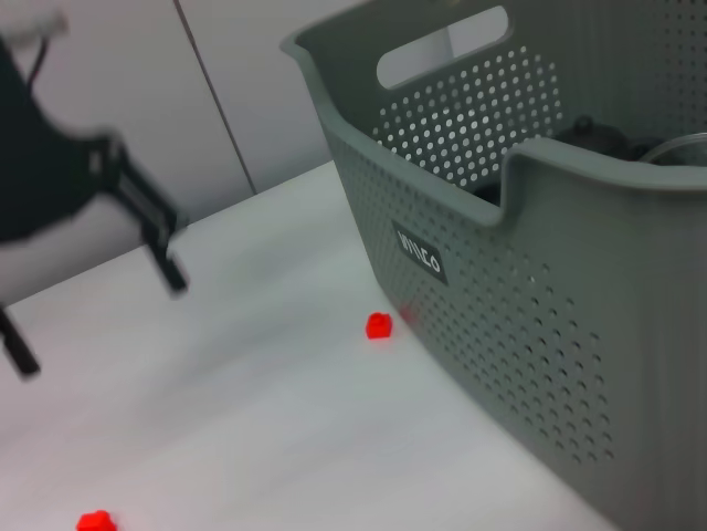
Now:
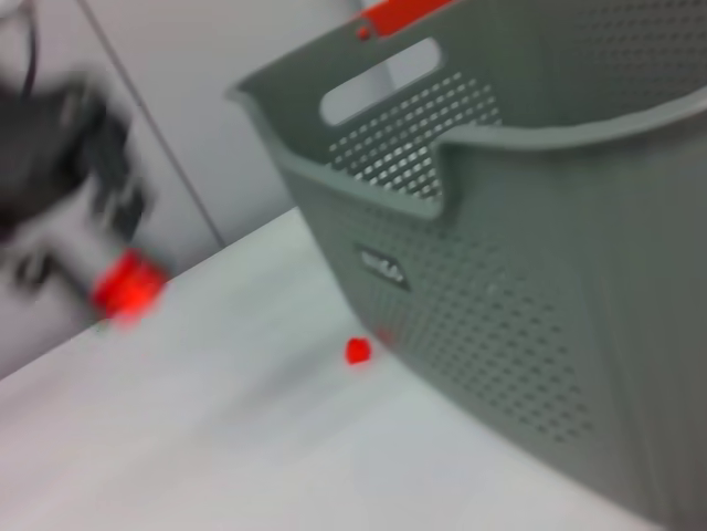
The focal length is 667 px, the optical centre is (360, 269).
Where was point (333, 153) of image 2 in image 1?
[382, 118]
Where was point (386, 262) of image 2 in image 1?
[424, 251]
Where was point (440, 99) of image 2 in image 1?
[501, 72]
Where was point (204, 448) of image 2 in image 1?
[216, 399]
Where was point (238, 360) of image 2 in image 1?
[258, 313]
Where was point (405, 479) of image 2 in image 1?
[413, 466]
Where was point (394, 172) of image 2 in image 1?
[442, 144]
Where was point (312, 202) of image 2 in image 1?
[355, 173]
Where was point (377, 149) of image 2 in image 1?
[427, 119]
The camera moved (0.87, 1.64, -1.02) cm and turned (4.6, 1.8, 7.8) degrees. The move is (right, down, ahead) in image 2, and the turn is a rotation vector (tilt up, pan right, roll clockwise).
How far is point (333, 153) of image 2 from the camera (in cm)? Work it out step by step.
Match in image 1: (382, 118)
Lens distortion: small
Without the rotation = (382, 118) rotated by (-4.6, -1.8, -7.8) degrees = (344, 173)
Parallax in y = 173 − 153 = 20 px
Pixels from centre = 173 − 269 = -96 px
Depth = (focal length × move down − pixels from centre × move ahead) / parallax = (667 × 1.64 − (-96) × (-1.02)) / 20 = (1093.88 − 97.92) / 20 = 995.96 / 20 = 49.8 cm
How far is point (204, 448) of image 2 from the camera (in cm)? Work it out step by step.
Match in image 1: (216, 399)
Lens distortion: small
Without the rotation = (216, 399) rotated by (-4.6, -1.8, -7.8) degrees = (214, 477)
Parallax in y = 477 − 448 = 29 px
Pixels from centre = 477 − 269 = 208 px
Depth = (focal length × move down − pixels from centre × move ahead) / parallax = (667 × 1.64 − 208 × (-1.02)) / 29 = (1093.88 − (-212.16)) / 29 = 1306.04 / 29 = 45.0 cm
